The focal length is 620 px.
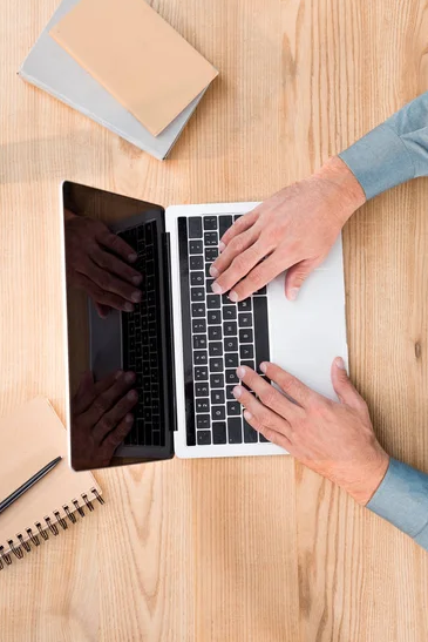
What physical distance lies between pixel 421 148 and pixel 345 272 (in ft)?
0.72

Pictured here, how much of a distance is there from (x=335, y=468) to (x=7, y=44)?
34.1 inches

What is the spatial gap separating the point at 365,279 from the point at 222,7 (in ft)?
1.66

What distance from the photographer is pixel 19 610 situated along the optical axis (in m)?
0.96

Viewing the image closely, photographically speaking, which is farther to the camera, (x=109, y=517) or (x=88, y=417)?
(x=109, y=517)

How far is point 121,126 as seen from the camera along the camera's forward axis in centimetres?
98

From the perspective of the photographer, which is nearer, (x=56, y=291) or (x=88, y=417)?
(x=88, y=417)

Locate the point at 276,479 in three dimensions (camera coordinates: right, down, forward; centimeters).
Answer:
(10, 25, 96)

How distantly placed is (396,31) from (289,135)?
24 centimetres

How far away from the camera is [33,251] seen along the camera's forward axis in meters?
1.01

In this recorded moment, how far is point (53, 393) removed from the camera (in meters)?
0.99

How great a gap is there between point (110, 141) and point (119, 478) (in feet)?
1.78

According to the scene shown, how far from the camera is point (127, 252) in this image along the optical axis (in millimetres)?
900

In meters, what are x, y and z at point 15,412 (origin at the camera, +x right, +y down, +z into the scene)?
(-0.32, 0.15, 0.99)

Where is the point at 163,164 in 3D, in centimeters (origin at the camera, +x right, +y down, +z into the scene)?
(-8, -25, 101)

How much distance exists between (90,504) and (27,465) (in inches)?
4.7

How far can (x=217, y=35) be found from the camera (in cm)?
102

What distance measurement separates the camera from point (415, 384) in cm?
97

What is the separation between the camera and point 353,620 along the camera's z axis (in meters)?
0.94

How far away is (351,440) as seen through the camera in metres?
0.93

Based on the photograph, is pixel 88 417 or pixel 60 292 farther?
pixel 60 292
